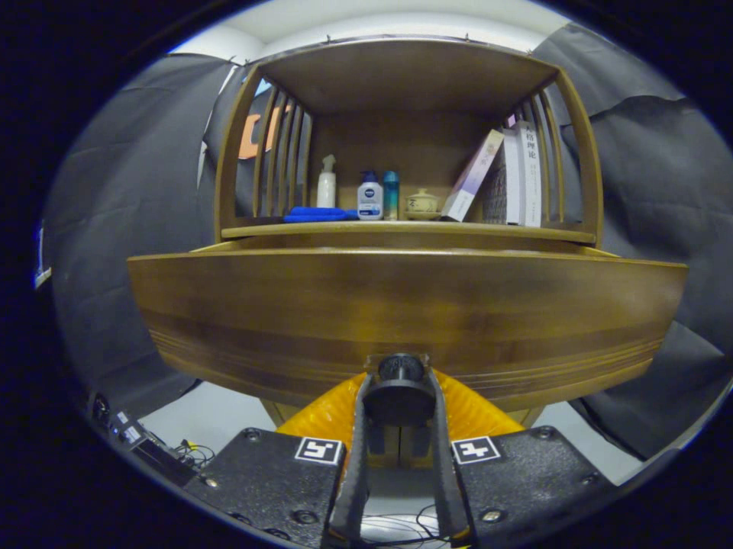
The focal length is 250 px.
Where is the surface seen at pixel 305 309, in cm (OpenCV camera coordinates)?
(-3.5, 2.2, 13.4)

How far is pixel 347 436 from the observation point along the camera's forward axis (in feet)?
0.247

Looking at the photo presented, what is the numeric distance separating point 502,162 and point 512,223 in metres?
0.152

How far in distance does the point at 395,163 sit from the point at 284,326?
0.577m

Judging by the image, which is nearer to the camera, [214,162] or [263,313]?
[263,313]

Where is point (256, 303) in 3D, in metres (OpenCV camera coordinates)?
(-0.068, 0.019, 0.138)

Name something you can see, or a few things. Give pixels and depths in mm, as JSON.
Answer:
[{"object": "white lotion bottle", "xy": [369, 197], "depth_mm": 562}, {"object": "white spray bottle", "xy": [326, 183], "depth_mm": 567}, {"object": "small cream pot", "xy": [422, 203], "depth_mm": 509}, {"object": "wide brown wooden drawer", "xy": [404, 313], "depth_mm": 127}, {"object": "brown wooden shelf", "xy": [408, 229], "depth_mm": 278}, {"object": "blue cloth", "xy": [316, 215], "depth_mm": 489}]

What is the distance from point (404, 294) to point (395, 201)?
0.506m

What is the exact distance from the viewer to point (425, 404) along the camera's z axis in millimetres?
92

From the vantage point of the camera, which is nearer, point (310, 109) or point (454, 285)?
point (454, 285)

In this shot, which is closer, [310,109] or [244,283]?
[244,283]

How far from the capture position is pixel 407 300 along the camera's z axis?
0.410ft

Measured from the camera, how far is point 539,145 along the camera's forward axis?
328 millimetres

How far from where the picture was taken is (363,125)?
0.554m

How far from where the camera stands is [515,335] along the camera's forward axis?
12.1cm

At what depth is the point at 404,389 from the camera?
3.69 inches

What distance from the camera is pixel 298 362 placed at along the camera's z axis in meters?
0.142

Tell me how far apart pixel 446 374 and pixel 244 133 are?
132.8cm
